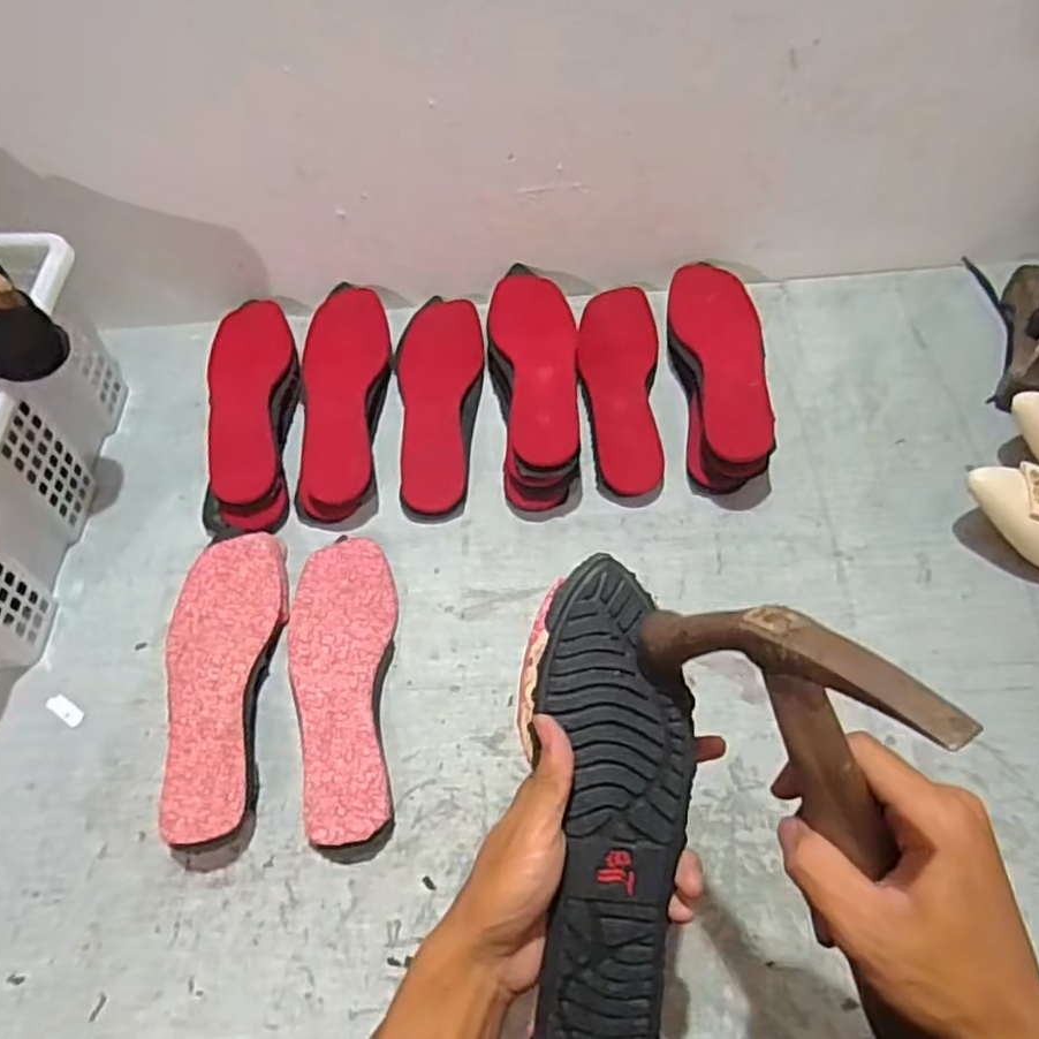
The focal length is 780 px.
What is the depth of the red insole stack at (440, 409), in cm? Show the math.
Endpoints: (440, 299), (440, 518)
Real size ~ 21.0 cm
Apparent size = 518 - 299 = 219 px
Distance = focal length * real size / apparent size = 780 * 21.0 / 219 = 74.8 cm
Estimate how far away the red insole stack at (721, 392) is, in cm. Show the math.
Endpoints: (700, 262), (734, 492)
Real size ~ 21.6 cm
Apparent size = sqrt((734 - 700)**2 + (492 - 262)**2) = 232 px
Distance = focal length * real size / apparent size = 780 * 21.6 / 232 = 72.6 cm
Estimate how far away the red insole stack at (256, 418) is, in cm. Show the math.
Endpoints: (255, 299), (247, 532)
Real size ~ 21.7 cm
Apparent size = sqrt((255 - 247)**2 + (532 - 299)**2) = 233 px
Distance = focal length * real size / apparent size = 780 * 21.7 / 233 = 72.6 cm
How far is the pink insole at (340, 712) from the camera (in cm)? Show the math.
Endpoints: (342, 537), (340, 848)
Real size ~ 24.5 cm
Apparent size = sqrt((342 - 340)**2 + (848 - 537)**2) = 311 px
Distance = focal length * real size / apparent size = 780 * 24.5 / 311 = 61.4 cm
